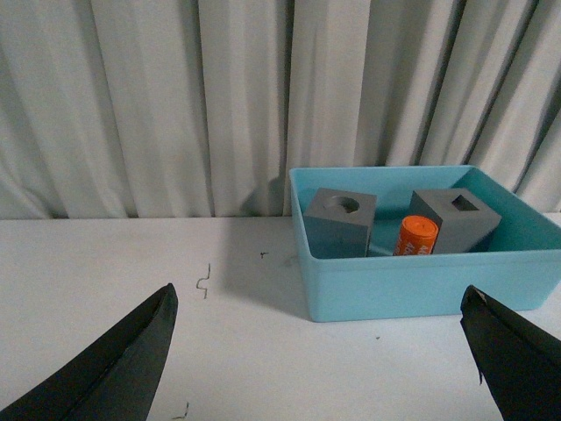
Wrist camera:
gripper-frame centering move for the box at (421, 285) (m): right 0.150; down 0.194
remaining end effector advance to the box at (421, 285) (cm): 22.3
